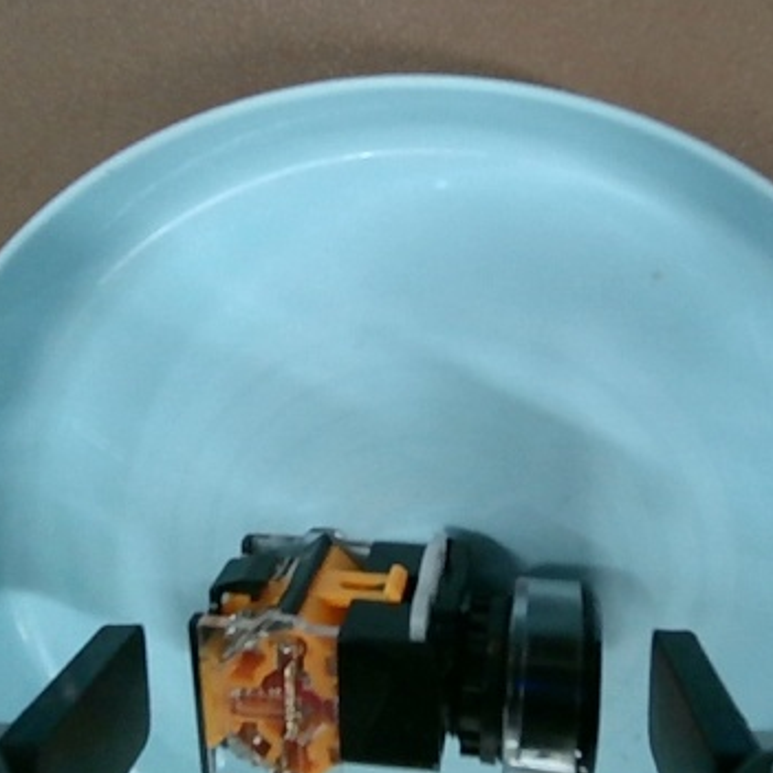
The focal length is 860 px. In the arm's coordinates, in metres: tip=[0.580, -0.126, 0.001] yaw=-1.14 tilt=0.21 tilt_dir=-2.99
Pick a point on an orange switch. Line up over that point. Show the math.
Orange switch: pixel (390, 663)
Spot straight below the gripper: (398, 675)
Offset right in the picture ≈ 0.002 m
Offset up in the picture ≈ 0.021 m
Picture right, in the arm's axes = (cos(yaw), sin(yaw)) = (cos(-1.14), sin(-1.14)) = (0.418, -0.909)
Picture up, in the arm's axes = (-sin(yaw), cos(yaw)) = (0.909, 0.418)
Move = offset right × picture right + offset up × picture up = 0.002 × (0.418, -0.909) + 0.021 × (0.909, 0.418) = (0.020, 0.007) m
Goal = tip + move = (0.580, -0.126) + (0.020, 0.007) = (0.600, -0.119) m
Length of the move = √(0.020² + 0.007²) = 0.021 m
Lined up before the move (within 0.02 m)? 0.021 ≥ 0.02, so no
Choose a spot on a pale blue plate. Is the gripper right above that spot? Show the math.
Pale blue plate: pixel (401, 256)
Spot straight below the gripper: (398, 675)
Offset right in the picture ≈ 0.003 m
Offset up in the picture ≈ 0.081 m
Picture right, in the arm's axes = (cos(yaw), sin(yaw)) = (cos(-1.14), sin(-1.14)) = (0.418, -0.909)
Picture up, in the arm's axes = (-sin(yaw), cos(yaw)) = (0.909, 0.418)
Move = offset right × picture right + offset up × picture up = 0.003 × (0.418, -0.909) + 0.081 × (0.909, 0.418) = (0.075, 0.031) m
Goal = tip + move = (0.580, -0.126) + (0.075, 0.031) = (0.655, -0.095) m
Length of the move = √(0.075² + 0.031²) = 0.081 m
Lined up (within 0.02 m)? 0.081 ≥ 0.02, so no
